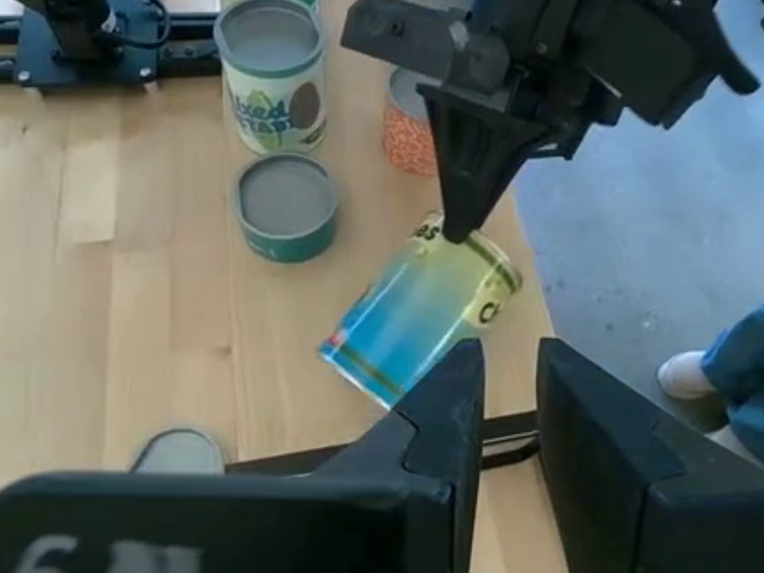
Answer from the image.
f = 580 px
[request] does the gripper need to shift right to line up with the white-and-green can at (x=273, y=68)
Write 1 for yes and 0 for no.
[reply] 0
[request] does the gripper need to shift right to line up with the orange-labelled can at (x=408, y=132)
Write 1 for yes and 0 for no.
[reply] 0
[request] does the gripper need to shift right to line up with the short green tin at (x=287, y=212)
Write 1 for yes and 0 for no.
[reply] 0
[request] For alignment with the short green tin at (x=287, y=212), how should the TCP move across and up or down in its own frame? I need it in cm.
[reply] The gripper should go 11.3 centimeters left and 3.8 centimeters down.
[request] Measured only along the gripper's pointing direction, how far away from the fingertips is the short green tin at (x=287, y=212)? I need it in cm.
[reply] 24.9 centimeters or so.
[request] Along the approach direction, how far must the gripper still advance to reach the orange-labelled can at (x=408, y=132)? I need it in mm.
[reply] Still 294 millimeters.
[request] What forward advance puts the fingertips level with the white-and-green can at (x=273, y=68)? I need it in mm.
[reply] 257 millimeters in the pointing direction.
